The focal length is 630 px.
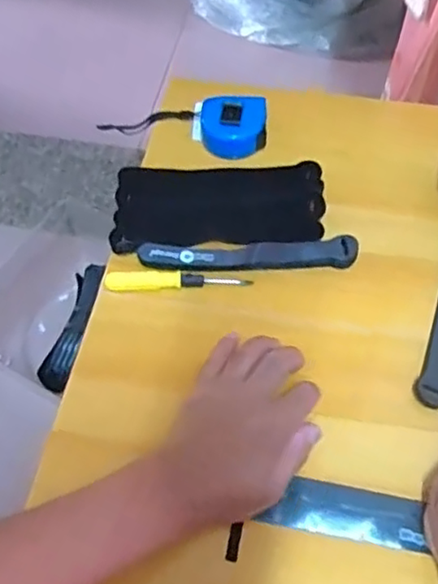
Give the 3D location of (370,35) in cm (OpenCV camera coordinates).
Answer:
(35.9, -61.0, 146.1)

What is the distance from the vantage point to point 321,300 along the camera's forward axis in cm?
56.4

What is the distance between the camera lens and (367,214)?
60.5 centimetres

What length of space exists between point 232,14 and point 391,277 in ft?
3.678

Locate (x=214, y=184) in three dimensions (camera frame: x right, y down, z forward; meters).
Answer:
(-0.005, -0.107, 0.626)

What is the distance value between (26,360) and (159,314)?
0.628 metres

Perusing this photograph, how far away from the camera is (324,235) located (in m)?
0.585

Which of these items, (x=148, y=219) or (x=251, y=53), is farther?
(x=251, y=53)

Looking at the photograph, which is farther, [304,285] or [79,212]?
[79,212]

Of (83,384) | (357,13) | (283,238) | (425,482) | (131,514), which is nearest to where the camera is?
(131,514)

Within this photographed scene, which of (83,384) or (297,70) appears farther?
(297,70)

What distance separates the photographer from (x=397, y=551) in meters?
0.457

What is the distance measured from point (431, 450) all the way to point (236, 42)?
4.244ft

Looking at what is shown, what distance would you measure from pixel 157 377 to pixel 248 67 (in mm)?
1203

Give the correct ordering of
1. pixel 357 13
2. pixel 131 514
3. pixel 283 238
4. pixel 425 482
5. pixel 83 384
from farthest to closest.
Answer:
pixel 357 13
pixel 283 238
pixel 83 384
pixel 425 482
pixel 131 514

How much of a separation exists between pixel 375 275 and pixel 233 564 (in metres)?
0.270

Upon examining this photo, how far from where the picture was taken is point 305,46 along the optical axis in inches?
59.30

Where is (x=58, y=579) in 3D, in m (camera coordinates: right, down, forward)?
(-0.093, 0.168, 0.386)

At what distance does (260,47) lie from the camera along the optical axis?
1537mm

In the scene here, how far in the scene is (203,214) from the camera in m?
0.614

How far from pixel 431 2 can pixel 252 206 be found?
42.7cm

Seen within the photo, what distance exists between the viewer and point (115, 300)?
561 millimetres

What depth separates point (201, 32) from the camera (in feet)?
5.048
